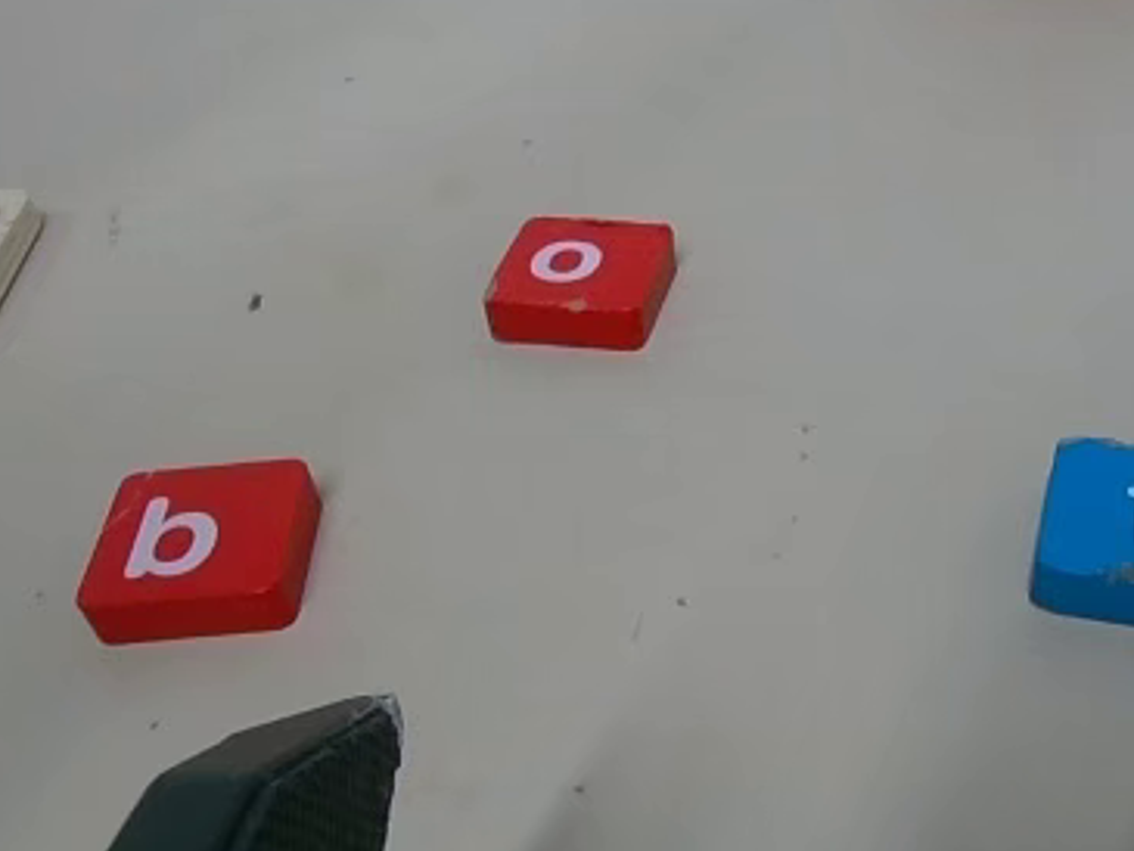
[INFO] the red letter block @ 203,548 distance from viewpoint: 0.189 m
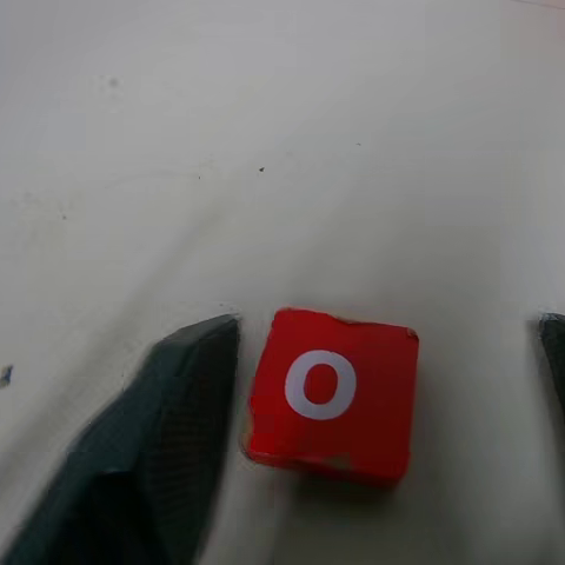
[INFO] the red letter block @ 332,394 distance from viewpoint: 0.086 m
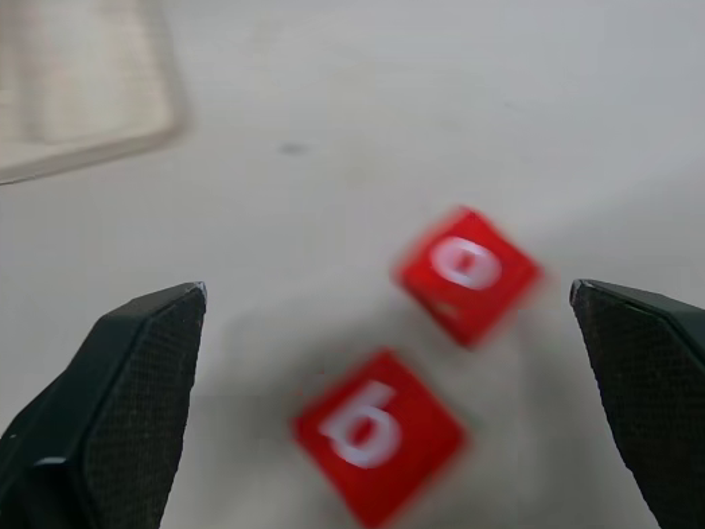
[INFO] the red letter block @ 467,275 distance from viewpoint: 0.144 m
